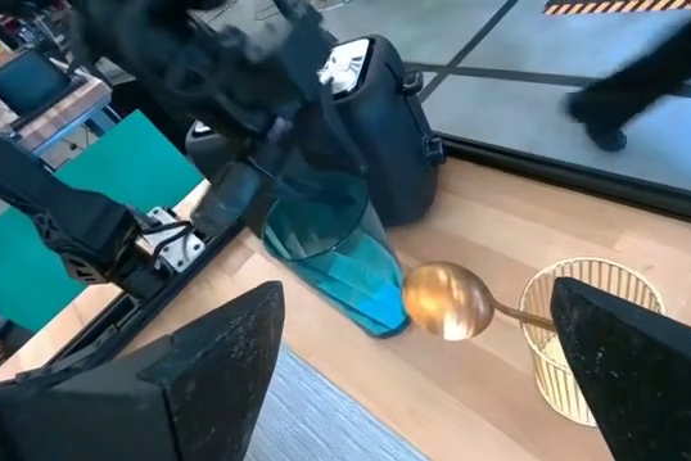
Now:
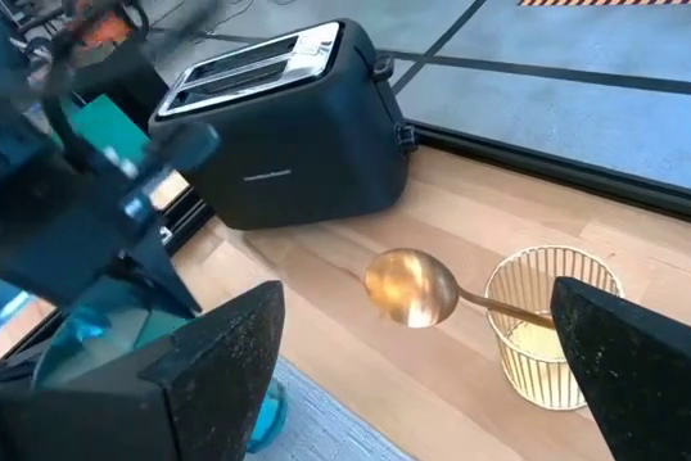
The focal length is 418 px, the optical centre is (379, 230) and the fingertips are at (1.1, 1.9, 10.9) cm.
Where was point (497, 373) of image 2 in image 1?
[531, 387]
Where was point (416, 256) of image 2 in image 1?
[450, 268]
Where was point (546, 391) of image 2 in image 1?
[580, 405]
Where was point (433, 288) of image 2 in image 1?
[468, 300]
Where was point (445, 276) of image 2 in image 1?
[479, 289]
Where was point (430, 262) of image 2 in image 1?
[465, 274]
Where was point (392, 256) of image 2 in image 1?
[426, 268]
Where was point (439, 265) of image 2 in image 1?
[473, 277]
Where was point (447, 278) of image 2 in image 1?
[482, 290]
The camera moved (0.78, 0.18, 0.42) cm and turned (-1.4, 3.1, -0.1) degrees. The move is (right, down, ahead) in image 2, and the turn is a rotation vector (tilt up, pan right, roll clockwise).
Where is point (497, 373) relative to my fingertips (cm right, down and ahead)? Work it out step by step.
Match in image 1: (531, 387)
Lens distortion: small
With the camera's turn undone = (531, 387) rotated by (1.4, -3.1, 0.1) degrees = (504, 373)
Disparity in x = 504 - 497 = 7 px, too small to triangulate
Depth by eye ~ 34.0 cm
Right of the camera = (x - centre x) * depth / focal length = (497 - 379) * 34.0 / 418 = 9.6 cm
Down from the camera = (y - centre y) * depth / focal length = (373 - 230) * 34.0 / 418 = 11.6 cm
From the fingertips = (right, down, depth) - fingertips = (9.6, 11.6, 34.0) - (1.1, 1.9, 10.9) = (8.5, 9.7, 23.1) cm
Between the fingers? no
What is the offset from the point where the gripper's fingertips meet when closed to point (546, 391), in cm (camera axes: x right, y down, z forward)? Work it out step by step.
Match in image 1: (580, 405)
Lens distortion: small
With the camera's turn undone = (580, 405) rotated by (1.4, -3.1, 0.1) degrees = (551, 389)
Disparity in x = 551 - 546 = 5 px, too small to triangulate
Depth by eye ~ 30.3 cm
Right of the camera = (x - centre x) * depth / focal length = (546 - 379) * 30.3 / 418 = 12.1 cm
Down from the camera = (y - centre y) * depth / focal length = (391 - 230) * 30.3 / 418 = 11.7 cm
From the fingertips = (right, down, depth) - fingertips = (12.1, 11.7, 30.3) - (1.1, 1.9, 10.9) = (11.0, 9.8, 19.4) cm
Between the fingers? no
